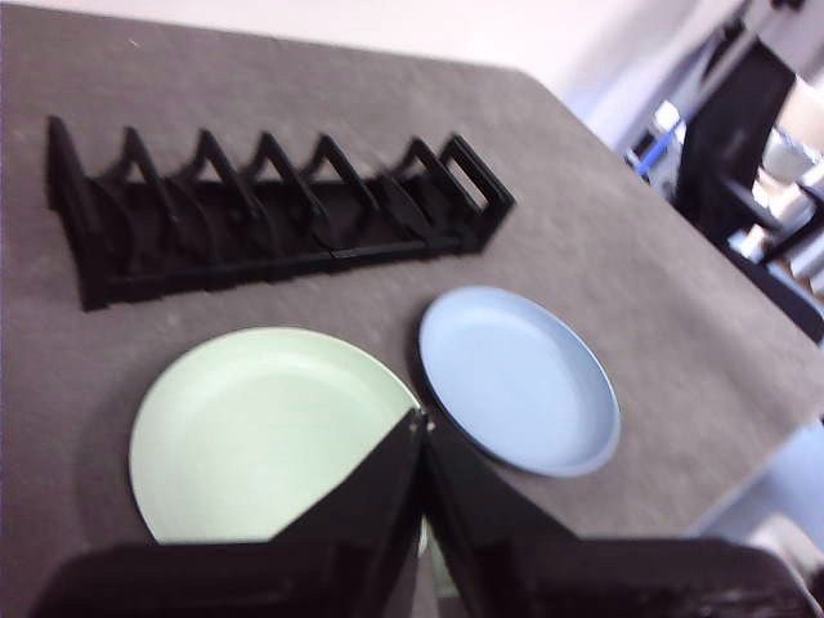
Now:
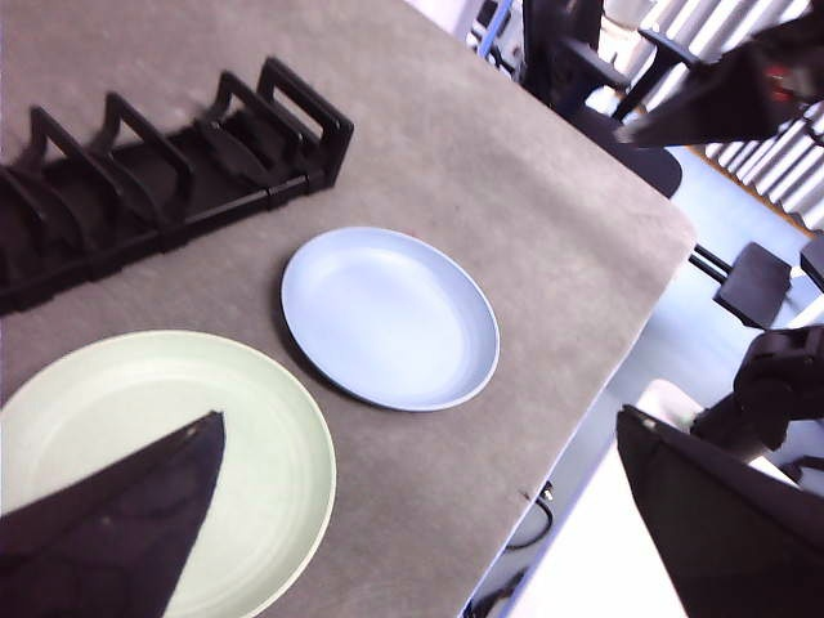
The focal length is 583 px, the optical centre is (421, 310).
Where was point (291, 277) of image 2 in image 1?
[432, 319]
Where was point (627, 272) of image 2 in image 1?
[761, 402]
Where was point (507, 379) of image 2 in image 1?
[619, 470]
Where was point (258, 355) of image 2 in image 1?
[390, 375]
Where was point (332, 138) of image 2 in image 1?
[492, 211]
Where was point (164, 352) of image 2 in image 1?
[314, 351]
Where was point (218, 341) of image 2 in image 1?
[361, 354]
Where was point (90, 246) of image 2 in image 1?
[277, 251]
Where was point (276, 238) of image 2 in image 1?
[423, 285]
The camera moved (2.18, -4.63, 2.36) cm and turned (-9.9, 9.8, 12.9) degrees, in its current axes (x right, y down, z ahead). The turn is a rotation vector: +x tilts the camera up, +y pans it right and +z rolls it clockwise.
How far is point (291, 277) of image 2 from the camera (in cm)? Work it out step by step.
In image 1: (432, 319)
Lens distortion: small
Without the rotation = (432, 319) rotated by (9.9, -9.8, -12.9) degrees = (322, 226)
Disparity in y = 226 - 277 = -51 px
Pixels from centre = 226 - 310 = -84 px
Depth = (focal length * move down - pixels from centre * move ahead) / disparity = (583 * (-4.63) - (-84) * 2.36) / (-51) = (-2699.29 - (-198.24)) / (-51) = -2501.05 / (-51) = 49.0 cm
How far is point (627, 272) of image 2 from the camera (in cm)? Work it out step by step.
In image 1: (761, 402)
Lens distortion: small
Without the rotation = (761, 402) rotated by (9.9, -9.8, -12.9) degrees = (638, 237)
Disparity in y = 237 - 272 = -35 px
Pixels from centre = 237 - 310 = -73 px
Depth = (focal length * move down - pixels from centre * move ahead) / disparity = (583 * (-4.63) - (-73) * 2.36) / (-35) = (-2699.29 - (-172.28)) / (-35) = -2527.01 / (-35) = 72.2 cm
